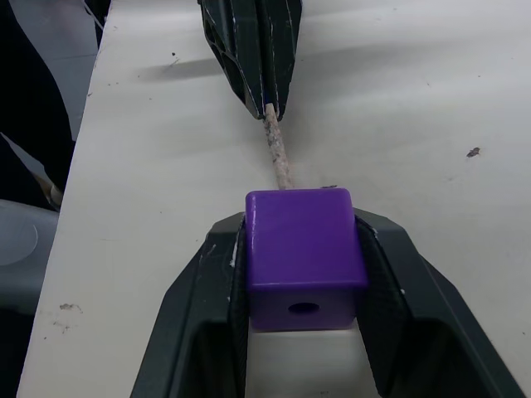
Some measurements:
Does the purple block located at [303, 248] stretch wider than 5.3 cm?
[A] No
[B] Yes
[A] No
how long the purple block located at [303, 248] in real life
[A] 2.3 cm
[B] 1.4 cm
[C] 0.8 cm
[D] 3.8 cm
[D] 3.8 cm
